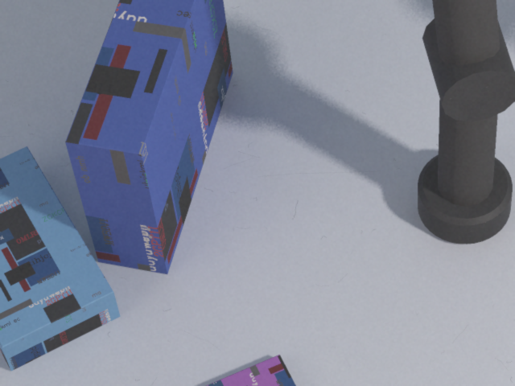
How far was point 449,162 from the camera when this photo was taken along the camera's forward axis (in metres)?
1.329

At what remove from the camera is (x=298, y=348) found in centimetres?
134.7

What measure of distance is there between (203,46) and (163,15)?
67mm

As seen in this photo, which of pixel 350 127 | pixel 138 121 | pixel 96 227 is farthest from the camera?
pixel 350 127

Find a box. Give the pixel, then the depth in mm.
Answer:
(43, 268), 1359 mm

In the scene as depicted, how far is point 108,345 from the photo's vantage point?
136.0cm

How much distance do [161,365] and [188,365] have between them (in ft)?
0.070

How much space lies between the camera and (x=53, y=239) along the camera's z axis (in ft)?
4.508

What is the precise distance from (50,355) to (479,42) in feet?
1.383

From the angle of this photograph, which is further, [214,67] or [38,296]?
[214,67]

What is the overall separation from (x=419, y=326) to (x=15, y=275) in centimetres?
31.7

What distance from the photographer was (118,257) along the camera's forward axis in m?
1.390

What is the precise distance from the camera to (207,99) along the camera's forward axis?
1427 mm

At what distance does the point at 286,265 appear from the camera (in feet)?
4.561

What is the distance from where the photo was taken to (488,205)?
1367 mm

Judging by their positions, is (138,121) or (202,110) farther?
(202,110)

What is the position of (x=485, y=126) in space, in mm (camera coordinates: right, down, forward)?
(169, -49, 1287)

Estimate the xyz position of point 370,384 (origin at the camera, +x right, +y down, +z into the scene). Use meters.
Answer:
(0.086, 0.146, 1.324)
